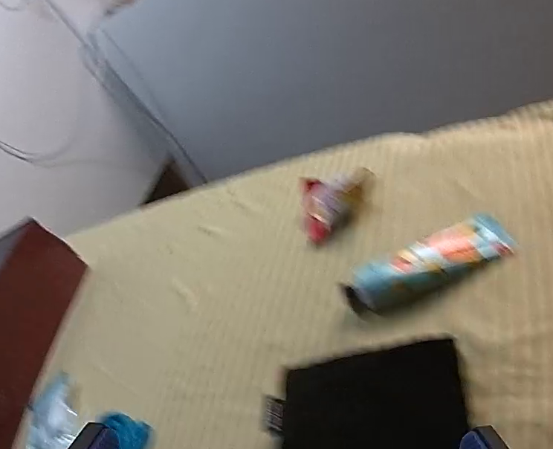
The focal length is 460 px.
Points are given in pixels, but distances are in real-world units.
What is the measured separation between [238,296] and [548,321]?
9.22 inches

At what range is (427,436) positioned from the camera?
0.637ft

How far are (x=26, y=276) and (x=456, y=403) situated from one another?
0.45 meters

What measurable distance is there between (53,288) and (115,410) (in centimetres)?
20.5

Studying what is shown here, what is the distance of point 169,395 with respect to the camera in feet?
1.08

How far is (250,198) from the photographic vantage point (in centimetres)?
45.1

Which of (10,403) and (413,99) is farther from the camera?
(413,99)

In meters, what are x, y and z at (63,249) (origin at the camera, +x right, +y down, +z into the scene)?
(-0.254, 0.023, 0.507)

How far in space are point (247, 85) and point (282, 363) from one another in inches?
23.83

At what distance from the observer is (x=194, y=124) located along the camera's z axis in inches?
35.17

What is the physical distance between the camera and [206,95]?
0.83m

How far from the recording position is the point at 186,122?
89.2 cm

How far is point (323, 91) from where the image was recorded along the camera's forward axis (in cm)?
76.7

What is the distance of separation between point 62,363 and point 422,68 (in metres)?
0.65

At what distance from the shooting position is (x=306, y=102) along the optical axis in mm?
792

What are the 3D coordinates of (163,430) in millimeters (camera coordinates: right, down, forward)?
(-85, 150, 307)

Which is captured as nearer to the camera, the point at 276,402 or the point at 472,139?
the point at 276,402

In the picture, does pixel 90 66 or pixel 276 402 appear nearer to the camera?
pixel 276 402

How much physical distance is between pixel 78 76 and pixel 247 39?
1.036 ft

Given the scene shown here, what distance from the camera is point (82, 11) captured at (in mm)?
770

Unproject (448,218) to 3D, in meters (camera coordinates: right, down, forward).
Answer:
(0.124, -0.007, 0.316)

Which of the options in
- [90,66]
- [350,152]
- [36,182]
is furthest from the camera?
[90,66]

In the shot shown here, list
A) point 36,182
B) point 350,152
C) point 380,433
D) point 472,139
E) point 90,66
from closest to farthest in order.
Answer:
point 380,433 < point 472,139 < point 350,152 < point 36,182 < point 90,66
